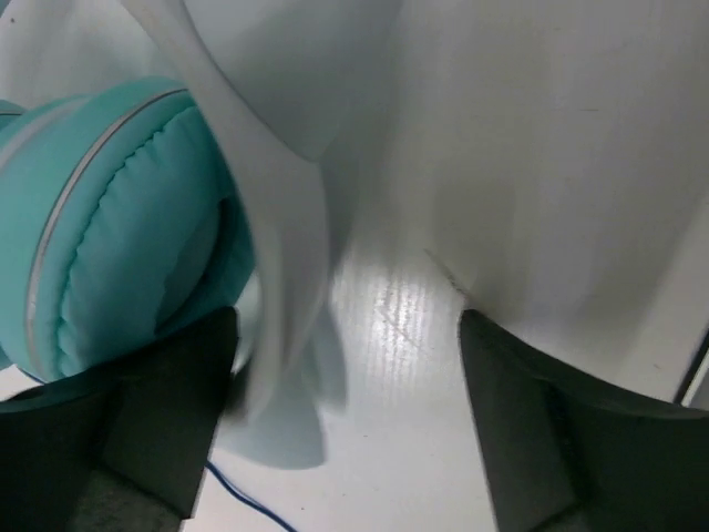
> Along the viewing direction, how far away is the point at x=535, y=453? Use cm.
8.2 cm
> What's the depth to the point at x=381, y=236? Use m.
0.144 m
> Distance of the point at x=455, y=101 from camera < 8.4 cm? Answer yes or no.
No
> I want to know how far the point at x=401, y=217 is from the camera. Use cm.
14.0 cm
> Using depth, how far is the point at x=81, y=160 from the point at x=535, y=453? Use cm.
10.4 cm
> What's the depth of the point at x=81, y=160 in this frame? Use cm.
8.4 cm
